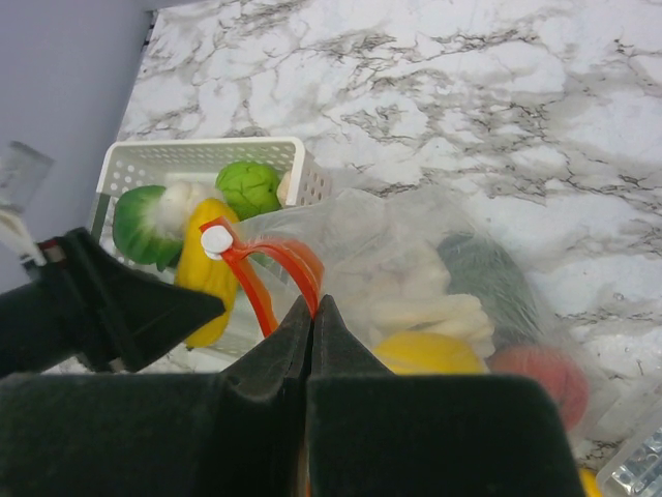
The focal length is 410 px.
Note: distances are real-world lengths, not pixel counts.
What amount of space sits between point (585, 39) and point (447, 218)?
19.6 cm

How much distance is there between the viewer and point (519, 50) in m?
0.376

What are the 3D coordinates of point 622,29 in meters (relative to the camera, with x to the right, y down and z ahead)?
(0.245, -0.187, 0.340)

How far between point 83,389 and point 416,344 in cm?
22.5

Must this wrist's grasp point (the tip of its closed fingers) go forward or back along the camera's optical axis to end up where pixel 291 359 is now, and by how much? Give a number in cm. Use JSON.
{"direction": "back", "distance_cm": 6.2}

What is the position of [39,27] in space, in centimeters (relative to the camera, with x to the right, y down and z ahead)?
(-41.9, -31.8, 57.3)

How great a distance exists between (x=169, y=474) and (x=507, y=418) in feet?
0.085

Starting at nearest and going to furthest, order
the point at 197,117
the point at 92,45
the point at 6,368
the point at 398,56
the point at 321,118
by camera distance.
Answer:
the point at 6,368, the point at 398,56, the point at 321,118, the point at 197,117, the point at 92,45

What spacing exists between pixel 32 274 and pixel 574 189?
39.9 cm

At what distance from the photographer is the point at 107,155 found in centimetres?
49.5

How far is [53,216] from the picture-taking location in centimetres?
63.6

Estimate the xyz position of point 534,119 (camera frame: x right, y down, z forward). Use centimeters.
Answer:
(17.9, -11.7, 35.9)

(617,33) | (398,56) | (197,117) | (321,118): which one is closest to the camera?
(617,33)

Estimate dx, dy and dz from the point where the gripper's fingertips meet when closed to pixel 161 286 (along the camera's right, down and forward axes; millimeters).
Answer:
(-114, 5, 134)

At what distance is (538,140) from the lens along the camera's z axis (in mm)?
354

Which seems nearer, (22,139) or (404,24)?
(404,24)

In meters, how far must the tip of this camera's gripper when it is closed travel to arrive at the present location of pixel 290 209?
0.225

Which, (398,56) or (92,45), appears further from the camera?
(92,45)

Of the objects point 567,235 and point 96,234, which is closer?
point 567,235

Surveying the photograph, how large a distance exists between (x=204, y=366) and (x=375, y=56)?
15.90 inches

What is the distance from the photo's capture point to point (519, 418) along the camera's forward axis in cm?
3.1

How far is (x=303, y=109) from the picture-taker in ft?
1.576

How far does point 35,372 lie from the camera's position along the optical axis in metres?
0.235

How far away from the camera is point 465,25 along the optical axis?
0.406 metres

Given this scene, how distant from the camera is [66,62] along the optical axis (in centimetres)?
60.9

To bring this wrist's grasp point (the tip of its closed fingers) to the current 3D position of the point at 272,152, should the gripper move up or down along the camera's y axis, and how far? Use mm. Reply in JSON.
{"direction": "up", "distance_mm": 117}

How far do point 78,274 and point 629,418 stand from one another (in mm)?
388
